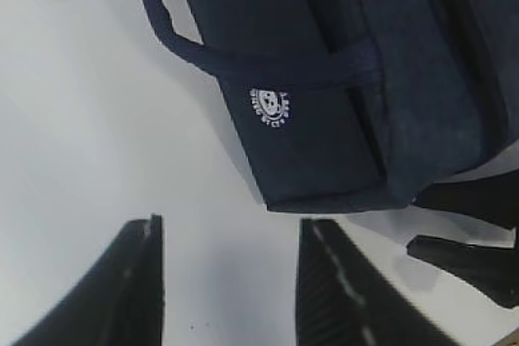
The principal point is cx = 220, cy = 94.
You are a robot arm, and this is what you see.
<question>Report the 3D vector pointing from the gripper's fingertips to the white logo. Axes: x right, y down, z forward. Units: mm.</question>
<answer>(24, -29, 225)</answer>
